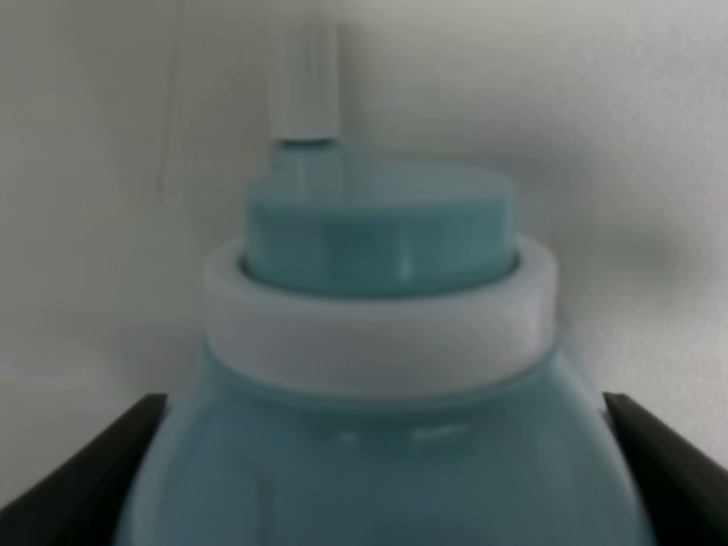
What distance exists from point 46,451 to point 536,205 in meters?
0.12

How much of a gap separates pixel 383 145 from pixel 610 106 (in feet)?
0.13

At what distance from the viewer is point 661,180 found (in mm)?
121

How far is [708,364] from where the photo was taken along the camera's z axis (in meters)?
0.13

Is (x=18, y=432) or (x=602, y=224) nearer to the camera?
(x=602, y=224)

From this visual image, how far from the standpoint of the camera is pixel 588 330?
13.2 centimetres

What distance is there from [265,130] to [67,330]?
64 millimetres

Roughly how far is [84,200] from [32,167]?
0.01m

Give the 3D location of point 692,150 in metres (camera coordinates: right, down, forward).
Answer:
(0.057, -0.022, 0.119)

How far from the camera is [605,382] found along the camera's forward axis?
134 mm

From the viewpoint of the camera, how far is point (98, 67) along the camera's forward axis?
130 millimetres

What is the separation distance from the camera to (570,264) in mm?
128

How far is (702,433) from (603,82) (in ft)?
0.23

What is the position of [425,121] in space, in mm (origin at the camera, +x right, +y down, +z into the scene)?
(12, -28, 124)

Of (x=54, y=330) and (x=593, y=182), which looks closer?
(x=593, y=182)

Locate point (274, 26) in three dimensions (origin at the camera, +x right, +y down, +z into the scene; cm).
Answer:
(-1.5, -4.5, 12.3)

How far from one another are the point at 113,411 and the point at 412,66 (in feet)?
0.33

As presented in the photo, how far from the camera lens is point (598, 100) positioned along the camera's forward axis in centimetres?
11.8

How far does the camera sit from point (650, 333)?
0.427ft

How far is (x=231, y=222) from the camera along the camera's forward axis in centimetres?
13.9

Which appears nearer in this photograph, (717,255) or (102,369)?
(717,255)
